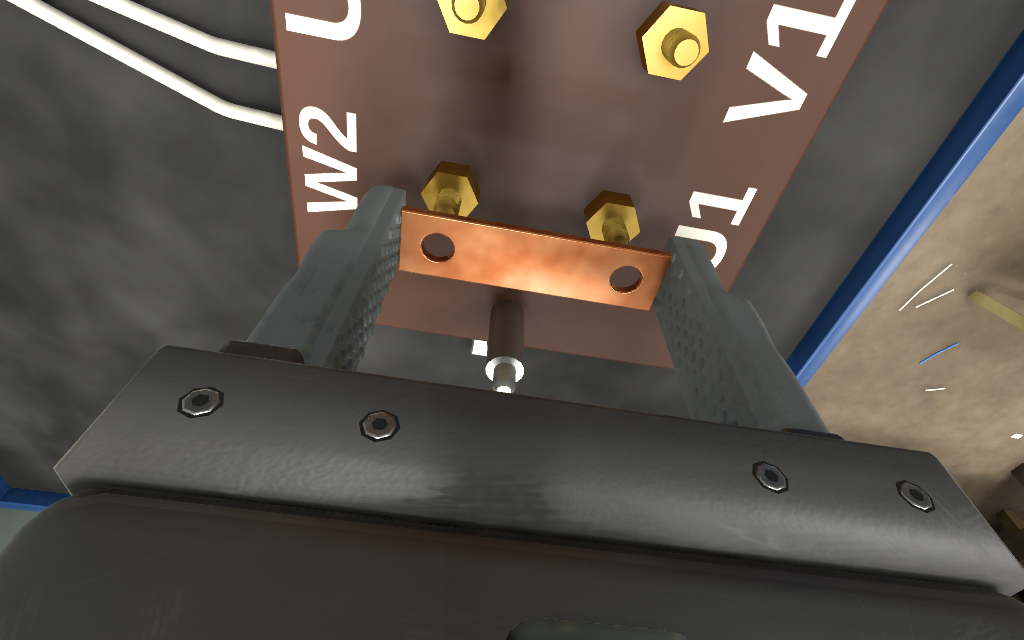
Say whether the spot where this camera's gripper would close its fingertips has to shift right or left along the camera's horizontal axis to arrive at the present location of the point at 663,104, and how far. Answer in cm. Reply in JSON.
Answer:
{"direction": "right", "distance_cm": 4.0}

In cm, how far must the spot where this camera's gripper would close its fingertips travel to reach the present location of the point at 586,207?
3.5

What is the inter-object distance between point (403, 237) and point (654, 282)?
0.074 metres

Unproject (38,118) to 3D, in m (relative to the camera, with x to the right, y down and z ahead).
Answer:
(-0.172, -0.073, 0.180)

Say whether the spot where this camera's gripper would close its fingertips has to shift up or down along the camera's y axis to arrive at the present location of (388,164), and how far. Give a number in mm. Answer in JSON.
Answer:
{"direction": "up", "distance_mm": 29}

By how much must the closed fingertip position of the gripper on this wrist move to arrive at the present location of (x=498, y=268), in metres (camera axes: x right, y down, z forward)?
(-0.011, 0.009, -0.005)

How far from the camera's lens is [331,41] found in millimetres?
145

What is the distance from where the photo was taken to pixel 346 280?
0.103 metres

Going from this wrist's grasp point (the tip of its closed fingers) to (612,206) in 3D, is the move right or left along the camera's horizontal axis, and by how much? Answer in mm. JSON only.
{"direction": "right", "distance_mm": 26}

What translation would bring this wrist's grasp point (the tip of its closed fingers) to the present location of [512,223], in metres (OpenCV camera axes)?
(-0.007, -0.011, 0.029)

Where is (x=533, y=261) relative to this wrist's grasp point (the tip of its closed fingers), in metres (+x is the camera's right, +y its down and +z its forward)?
(-0.001, 0.007, -0.007)

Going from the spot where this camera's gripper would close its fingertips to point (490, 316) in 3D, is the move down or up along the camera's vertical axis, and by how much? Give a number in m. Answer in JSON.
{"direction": "down", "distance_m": 0.022}

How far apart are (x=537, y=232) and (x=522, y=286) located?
18mm

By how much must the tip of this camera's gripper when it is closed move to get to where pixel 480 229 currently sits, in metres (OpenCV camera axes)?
(-0.016, -0.001, -0.013)

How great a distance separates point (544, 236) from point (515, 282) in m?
0.018

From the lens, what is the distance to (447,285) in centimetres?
19.7

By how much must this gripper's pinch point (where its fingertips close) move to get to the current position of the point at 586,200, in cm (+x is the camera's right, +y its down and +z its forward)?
(1.9, -1.8, 2.3)

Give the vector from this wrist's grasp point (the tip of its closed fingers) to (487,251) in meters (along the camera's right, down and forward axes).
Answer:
(-0.014, 0.004, -0.009)

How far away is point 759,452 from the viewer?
68 mm

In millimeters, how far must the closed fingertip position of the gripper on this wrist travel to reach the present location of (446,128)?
48
